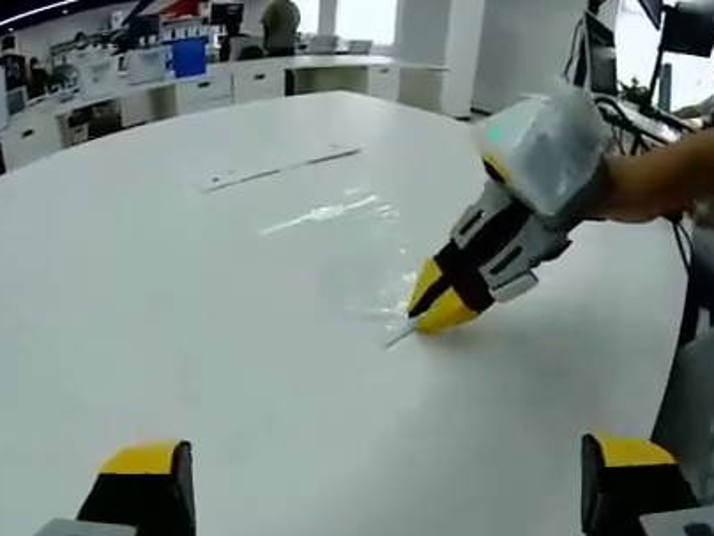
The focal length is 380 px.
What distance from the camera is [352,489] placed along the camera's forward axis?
188 mm

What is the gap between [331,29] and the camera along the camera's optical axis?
214.85 inches

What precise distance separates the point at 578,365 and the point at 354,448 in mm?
197

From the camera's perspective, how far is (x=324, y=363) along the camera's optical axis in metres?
0.267

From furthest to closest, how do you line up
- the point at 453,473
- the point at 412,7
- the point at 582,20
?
the point at 412,7 > the point at 582,20 > the point at 453,473

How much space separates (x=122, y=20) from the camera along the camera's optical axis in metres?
4.331

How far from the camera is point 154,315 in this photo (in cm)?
29.4

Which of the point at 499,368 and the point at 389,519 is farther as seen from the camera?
the point at 499,368

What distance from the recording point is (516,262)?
23.7 cm

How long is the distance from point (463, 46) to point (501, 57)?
758 millimetres

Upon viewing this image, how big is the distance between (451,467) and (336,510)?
2.91 inches

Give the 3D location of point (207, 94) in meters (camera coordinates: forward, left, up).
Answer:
(2.058, 0.958, 1.088)

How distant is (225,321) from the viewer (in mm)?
297

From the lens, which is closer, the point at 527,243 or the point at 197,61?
the point at 527,243

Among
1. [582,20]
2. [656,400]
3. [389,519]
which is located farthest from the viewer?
[582,20]

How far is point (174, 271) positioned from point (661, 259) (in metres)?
0.646

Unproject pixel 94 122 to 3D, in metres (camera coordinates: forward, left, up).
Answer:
(3.261, 3.021, 1.637)

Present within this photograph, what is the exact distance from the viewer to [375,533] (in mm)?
166

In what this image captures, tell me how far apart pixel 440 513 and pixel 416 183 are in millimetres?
474

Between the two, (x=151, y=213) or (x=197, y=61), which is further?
(x=197, y=61)

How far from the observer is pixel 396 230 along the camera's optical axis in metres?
0.433

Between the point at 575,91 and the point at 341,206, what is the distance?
343 millimetres

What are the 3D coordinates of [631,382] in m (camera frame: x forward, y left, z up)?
(0.246, -0.233, -0.099)
